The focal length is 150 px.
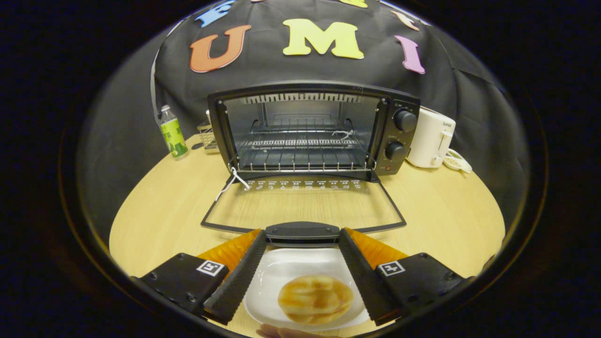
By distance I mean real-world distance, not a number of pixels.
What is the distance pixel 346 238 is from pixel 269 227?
83mm

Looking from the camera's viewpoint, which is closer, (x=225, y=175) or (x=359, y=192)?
(x=359, y=192)

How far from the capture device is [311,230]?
152 millimetres

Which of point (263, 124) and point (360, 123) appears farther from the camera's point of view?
point (263, 124)

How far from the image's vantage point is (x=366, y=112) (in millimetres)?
235

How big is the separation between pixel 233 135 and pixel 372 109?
0.229 meters

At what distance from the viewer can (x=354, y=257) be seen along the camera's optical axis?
3.73 inches

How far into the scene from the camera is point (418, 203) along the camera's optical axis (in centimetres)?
22.9

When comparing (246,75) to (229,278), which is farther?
(246,75)

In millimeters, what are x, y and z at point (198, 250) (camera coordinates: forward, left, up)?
(158, 154, -127)

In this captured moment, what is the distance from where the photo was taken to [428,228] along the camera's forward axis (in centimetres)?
17.9

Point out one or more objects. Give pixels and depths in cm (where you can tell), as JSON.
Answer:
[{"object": "worktop", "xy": [446, 211]}, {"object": "toaster oven", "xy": [310, 131], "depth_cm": 37.7}, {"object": "bun", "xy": [315, 299]}]

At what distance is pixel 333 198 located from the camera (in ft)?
0.815

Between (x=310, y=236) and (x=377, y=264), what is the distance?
7.9 cm

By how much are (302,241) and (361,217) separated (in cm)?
11.2

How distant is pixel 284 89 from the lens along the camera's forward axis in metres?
0.166

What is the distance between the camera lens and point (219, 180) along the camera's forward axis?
0.971 feet

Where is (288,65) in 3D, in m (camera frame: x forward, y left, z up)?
(0.440, 0.062, 0.480)
